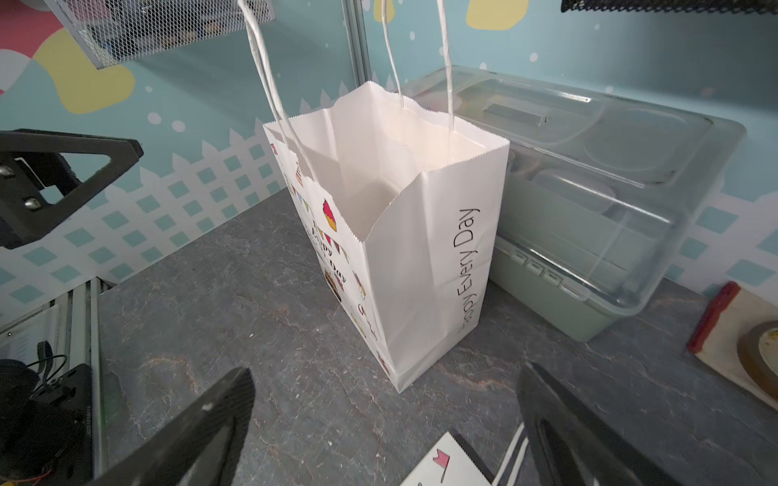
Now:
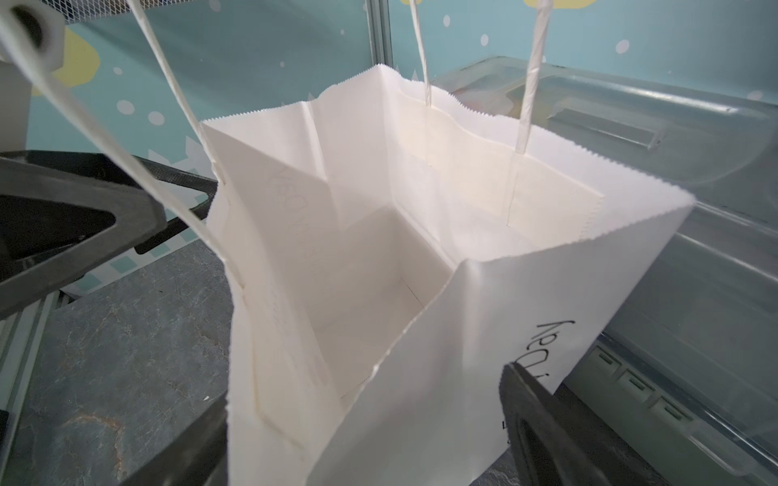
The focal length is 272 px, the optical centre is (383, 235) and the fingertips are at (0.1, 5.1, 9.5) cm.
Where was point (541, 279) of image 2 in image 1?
[455, 182]
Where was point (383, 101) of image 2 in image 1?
[372, 106]
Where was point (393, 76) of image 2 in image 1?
[379, 90]
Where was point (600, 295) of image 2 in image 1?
[485, 194]
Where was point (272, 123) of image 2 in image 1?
[307, 124]
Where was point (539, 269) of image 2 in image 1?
[453, 176]
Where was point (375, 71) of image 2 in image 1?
[366, 86]
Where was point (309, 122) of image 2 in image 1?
[328, 122]
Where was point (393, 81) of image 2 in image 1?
[379, 93]
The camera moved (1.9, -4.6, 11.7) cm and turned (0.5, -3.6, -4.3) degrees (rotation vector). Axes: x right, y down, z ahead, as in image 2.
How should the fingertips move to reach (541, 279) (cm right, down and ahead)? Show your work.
Match in image 1: (455, 182)
Lens distortion: small, but non-square pixels can throw off triangulation
Depth ≈ 8.7 cm
Right of the camera = (x - centre x) * depth / focal length = (541 - 383) * 8.7 / 272 = 5.1 cm
Down from the camera = (y - centre y) * depth / focal length = (279 - 235) * 8.7 / 272 = 1.4 cm
From the fingertips = (right, down, depth) - fingertips = (5.1, 1.4, 8.7) - (0.1, 5.1, 9.5) = (5.0, -3.7, -0.8) cm
Is that point where the fingertips would close? no
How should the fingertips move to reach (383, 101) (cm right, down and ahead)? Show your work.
Match in image 1: (372, 106)
Lens distortion: small, but non-square pixels can throw off triangulation
Depth ≈ 21.7 cm
Right of the camera ≈ 0.0 cm
Down from the camera ≈ -10.0 cm
From the fingertips = (right, down, depth) - fingertips = (0.0, -10.0, 21.7) - (0.1, 5.1, 9.5) = (-0.1, -15.1, 12.2) cm
Is that point where the fingertips would close? no
